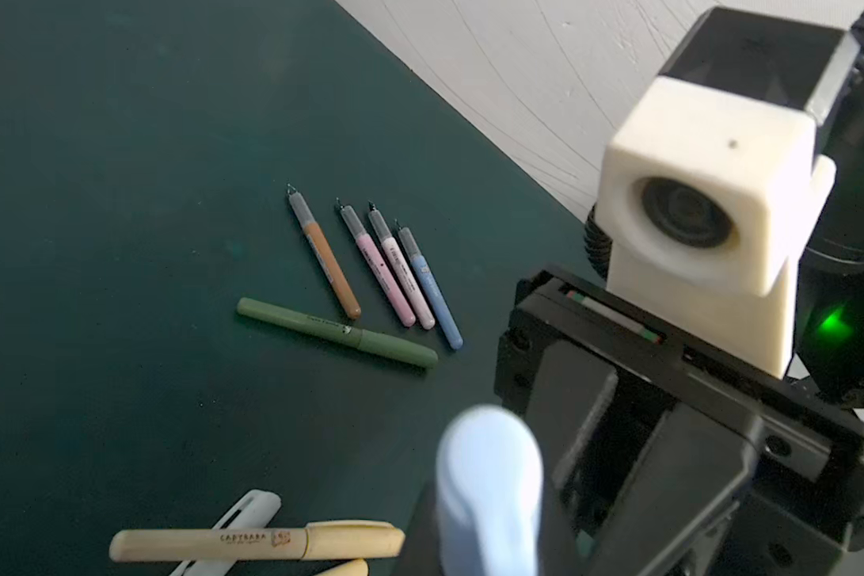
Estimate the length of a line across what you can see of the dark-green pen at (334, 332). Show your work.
Actual size ≈ 13.7 cm
Edge pixels: (237, 306), (437, 360)
Apparent size = sqrt((437 - 237)^2 + (360 - 306)^2) = 207 px
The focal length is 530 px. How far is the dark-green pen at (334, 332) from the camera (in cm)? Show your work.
Depth = focal length * actual size / apparent size = 530 * 13.7 / 207 = 35.1 cm
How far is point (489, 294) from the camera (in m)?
0.474
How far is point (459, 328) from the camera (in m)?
0.428
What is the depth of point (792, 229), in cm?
9.3
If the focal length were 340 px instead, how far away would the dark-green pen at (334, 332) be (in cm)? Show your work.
Depth = focal length * actual size / apparent size = 340 * 13.7 / 207 = 22.5 cm
